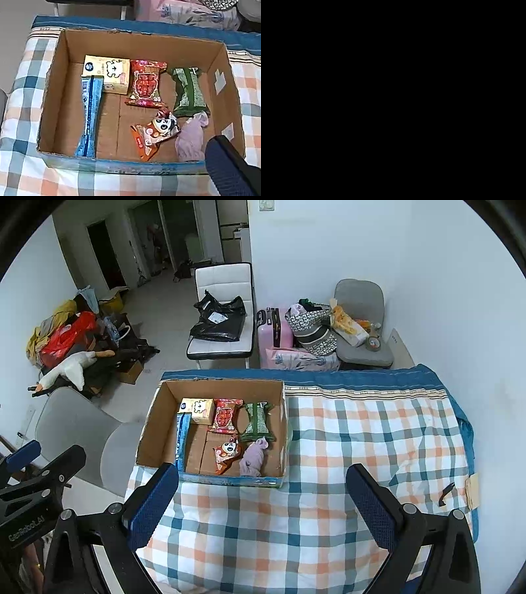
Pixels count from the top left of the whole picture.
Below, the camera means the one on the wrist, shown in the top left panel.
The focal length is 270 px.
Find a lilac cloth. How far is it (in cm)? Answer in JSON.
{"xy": [189, 138], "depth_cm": 45.3}
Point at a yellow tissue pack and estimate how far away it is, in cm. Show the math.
Position in the image: (108, 69)
Opposite edges: (82, 73), (129, 77)
Apparent size = sqrt((129 - 82)^2 + (77 - 73)^2) = 47 px
True size ≈ 9.3 cm
Distance from the camera = focal length * true size / apparent size = 270 * 9.3 / 47 = 53.4 cm
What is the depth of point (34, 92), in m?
0.565
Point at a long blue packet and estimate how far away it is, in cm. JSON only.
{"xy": [91, 116], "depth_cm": 48.4}
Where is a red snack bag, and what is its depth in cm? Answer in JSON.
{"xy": [145, 83], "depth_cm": 54.4}
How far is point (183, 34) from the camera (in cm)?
66.3
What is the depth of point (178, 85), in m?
0.541
